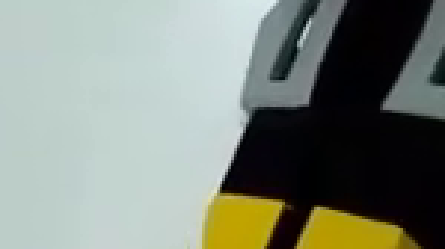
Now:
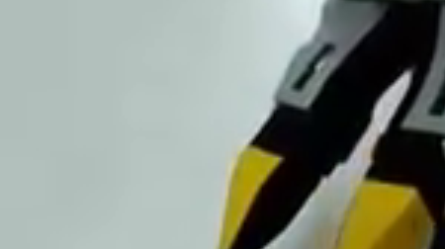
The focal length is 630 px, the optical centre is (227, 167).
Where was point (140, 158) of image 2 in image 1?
[34, 124]
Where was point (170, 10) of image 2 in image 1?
out of view
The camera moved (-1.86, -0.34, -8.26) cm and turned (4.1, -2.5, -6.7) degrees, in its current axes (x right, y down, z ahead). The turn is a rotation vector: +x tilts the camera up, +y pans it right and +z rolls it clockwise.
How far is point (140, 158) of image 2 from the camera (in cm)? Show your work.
Same point in image 1: (34, 124)
Lens distortion: too large to triangulate
Depth ≈ 32.4 cm
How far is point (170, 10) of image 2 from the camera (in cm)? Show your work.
Same point in image 1: out of view, so can't triangulate
Depth ≈ 46.4 cm
